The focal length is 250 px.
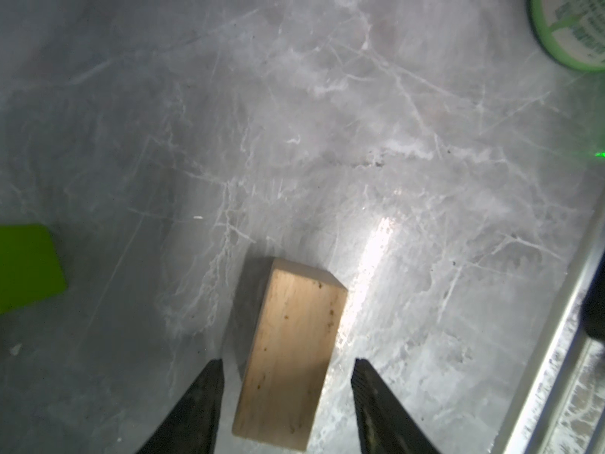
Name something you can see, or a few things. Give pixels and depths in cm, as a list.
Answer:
- metal rail (565, 307): 13.0 cm
- marble table (334, 137): 12.0 cm
- plain-wood brick (292, 354): 8.7 cm

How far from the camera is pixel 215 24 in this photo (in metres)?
0.12

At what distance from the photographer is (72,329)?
113mm

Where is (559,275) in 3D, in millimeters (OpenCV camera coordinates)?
(129, 23, 130)

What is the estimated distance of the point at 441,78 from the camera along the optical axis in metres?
0.12

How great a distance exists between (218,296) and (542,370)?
0.17m

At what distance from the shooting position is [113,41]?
11.1 cm

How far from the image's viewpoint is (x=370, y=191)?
4.82 inches

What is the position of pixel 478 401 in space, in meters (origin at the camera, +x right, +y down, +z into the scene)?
(0.088, 0.082, 0.129)

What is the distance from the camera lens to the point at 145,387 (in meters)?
0.12

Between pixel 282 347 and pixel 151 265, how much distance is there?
0.07 meters

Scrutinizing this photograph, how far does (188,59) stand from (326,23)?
0.216 ft

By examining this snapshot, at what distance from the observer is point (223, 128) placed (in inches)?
4.58

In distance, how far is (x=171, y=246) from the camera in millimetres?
116

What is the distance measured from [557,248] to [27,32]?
26.5 cm
